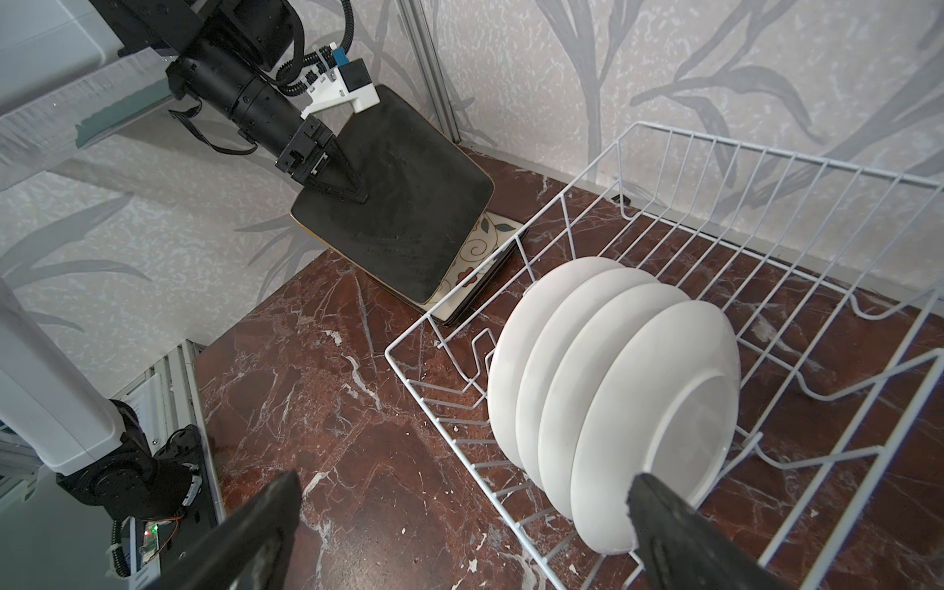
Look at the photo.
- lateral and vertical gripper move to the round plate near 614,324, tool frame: 11 cm right and 3 cm down
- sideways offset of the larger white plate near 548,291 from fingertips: 7 cm right
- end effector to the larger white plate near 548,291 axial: 17 cm
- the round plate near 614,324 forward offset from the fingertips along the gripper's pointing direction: 14 cm
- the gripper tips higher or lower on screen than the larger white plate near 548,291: lower
